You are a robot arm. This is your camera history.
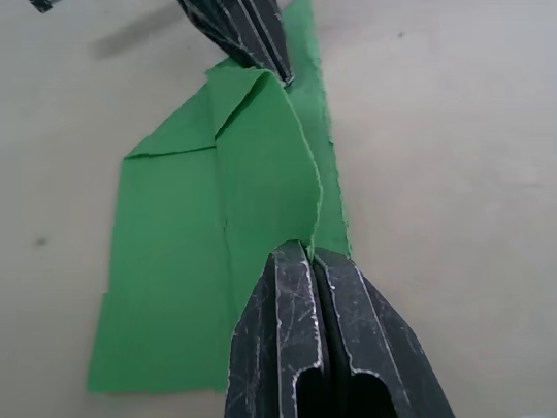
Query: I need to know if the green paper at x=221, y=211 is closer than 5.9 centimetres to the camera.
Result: Nope.
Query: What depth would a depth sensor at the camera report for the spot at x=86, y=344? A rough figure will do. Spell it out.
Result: Eleven centimetres.
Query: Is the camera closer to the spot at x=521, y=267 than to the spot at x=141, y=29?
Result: Yep.
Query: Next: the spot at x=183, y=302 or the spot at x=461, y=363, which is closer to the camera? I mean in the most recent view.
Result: The spot at x=461, y=363.
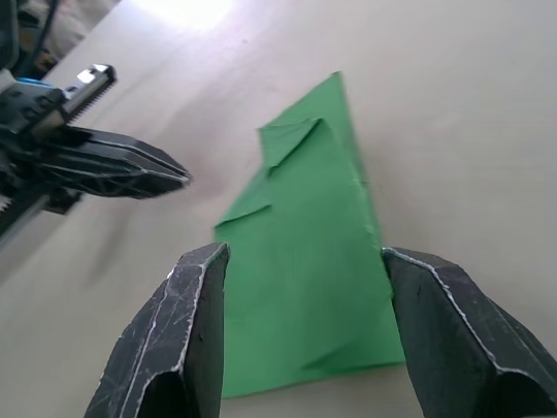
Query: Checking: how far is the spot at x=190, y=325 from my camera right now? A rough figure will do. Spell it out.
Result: Six centimetres.
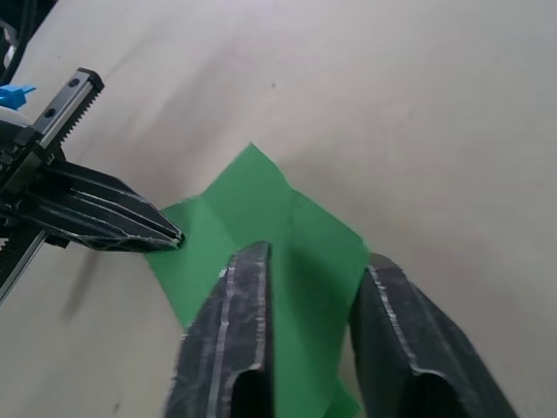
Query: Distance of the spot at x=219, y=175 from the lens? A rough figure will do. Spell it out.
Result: Seventeen centimetres.
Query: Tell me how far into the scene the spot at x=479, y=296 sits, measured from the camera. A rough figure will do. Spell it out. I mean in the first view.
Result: Ten centimetres.
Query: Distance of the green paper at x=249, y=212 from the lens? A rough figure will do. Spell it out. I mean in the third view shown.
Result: Fifteen centimetres.
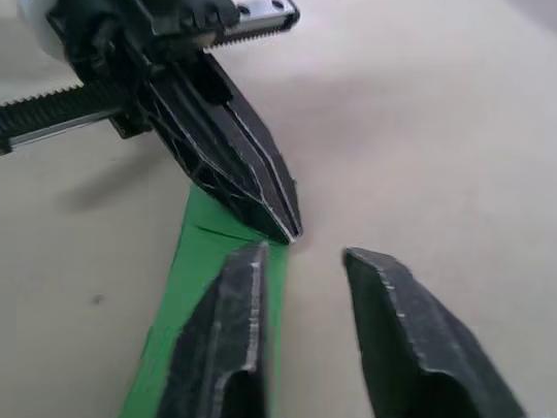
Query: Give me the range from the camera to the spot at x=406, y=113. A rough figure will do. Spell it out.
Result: Nineteen centimetres.
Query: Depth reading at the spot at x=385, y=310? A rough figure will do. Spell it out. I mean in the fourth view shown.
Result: Seven centimetres.
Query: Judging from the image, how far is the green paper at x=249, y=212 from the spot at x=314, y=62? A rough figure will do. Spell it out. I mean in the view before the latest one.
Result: Seven centimetres.
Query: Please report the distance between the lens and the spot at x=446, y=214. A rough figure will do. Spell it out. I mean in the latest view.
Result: Fifteen centimetres.
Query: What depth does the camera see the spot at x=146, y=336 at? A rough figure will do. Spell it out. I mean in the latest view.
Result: Twelve centimetres.
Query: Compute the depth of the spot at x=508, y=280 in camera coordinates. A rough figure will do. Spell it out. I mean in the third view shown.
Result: Nine centimetres.
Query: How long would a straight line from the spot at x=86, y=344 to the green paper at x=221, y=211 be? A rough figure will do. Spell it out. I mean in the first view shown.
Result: Five centimetres.
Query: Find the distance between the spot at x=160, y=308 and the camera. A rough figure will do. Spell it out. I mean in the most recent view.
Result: Thirteen centimetres.
